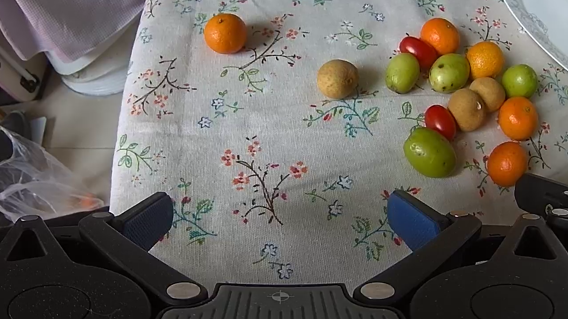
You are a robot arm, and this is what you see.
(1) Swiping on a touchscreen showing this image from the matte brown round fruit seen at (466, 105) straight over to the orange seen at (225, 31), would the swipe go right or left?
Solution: left
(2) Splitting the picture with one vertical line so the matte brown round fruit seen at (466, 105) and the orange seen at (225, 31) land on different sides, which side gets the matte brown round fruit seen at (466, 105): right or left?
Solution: right
